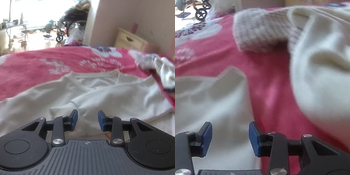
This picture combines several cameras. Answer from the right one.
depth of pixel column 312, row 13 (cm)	30.3
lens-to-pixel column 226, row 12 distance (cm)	151.3
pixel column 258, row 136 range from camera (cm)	9.8
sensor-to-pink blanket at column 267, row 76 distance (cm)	29.9
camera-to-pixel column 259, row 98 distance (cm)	26.7
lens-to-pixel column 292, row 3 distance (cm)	119.0
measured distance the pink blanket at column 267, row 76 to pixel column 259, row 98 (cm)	5.0
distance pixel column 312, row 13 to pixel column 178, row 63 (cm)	31.6
